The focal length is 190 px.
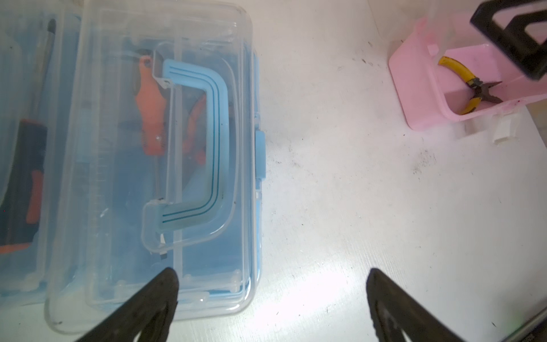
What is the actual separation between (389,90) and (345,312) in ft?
1.132

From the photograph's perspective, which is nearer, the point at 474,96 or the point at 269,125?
the point at 269,125

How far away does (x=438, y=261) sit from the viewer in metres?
0.307

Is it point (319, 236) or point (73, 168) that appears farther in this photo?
point (319, 236)

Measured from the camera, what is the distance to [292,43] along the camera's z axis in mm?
323

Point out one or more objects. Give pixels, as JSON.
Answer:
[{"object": "lid-down blue toolbox", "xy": [118, 231]}]

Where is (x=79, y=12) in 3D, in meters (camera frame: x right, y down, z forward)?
(-0.159, -0.121, 0.157)

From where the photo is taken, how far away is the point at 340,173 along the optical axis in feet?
0.996

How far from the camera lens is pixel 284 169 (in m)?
0.291

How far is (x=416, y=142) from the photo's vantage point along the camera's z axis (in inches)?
13.10

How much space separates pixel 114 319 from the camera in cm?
6.4

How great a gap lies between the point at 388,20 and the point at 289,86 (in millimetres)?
240

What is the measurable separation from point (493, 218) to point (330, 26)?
1.399 feet

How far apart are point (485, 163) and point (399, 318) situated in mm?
444

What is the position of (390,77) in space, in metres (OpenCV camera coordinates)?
(0.211, -0.154, 0.343)

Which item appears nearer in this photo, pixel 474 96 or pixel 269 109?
pixel 269 109

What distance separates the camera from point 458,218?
0.324m

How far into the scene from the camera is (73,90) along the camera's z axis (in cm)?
14.2
